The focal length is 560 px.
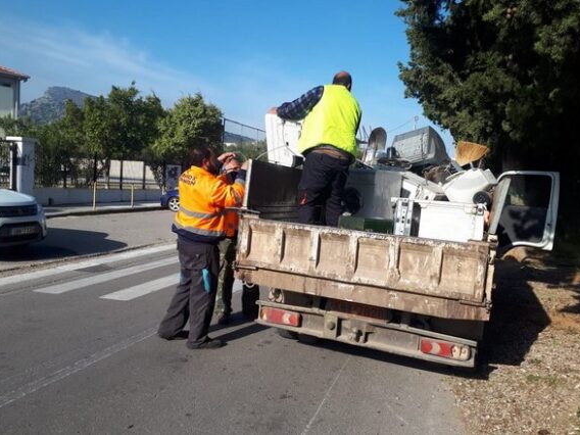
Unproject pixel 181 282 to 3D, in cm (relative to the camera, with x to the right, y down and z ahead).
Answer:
(-109, 65, 565)

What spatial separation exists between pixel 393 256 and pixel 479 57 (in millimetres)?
7380

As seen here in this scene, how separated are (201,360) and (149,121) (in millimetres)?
25797

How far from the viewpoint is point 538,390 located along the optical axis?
4.84 meters

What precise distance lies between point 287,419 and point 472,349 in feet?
5.61

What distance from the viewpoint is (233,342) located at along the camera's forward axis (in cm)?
582

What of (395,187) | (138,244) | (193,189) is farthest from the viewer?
(138,244)

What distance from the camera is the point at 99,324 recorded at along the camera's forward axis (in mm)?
6207

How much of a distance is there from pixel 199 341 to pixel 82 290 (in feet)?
10.3

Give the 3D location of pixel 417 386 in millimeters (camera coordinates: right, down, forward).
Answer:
(1122, 1491, 4959)

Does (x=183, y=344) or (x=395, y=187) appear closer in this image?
(x=183, y=344)

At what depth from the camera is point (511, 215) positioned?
23.6 feet

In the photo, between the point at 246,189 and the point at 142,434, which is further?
the point at 246,189

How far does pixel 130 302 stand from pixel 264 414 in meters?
3.73

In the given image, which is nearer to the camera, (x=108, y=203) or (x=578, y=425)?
(x=578, y=425)

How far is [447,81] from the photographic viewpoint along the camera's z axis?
1240 centimetres

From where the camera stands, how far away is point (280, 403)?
171 inches

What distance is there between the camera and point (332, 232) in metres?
4.84

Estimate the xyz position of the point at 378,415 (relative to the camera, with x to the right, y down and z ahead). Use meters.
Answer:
(0.67, 1.51, 4.28)

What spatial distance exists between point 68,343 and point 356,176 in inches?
153

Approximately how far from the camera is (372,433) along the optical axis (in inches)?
156

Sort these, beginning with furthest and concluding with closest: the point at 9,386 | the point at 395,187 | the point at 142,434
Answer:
the point at 395,187 → the point at 9,386 → the point at 142,434

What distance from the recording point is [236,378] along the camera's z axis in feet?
15.8
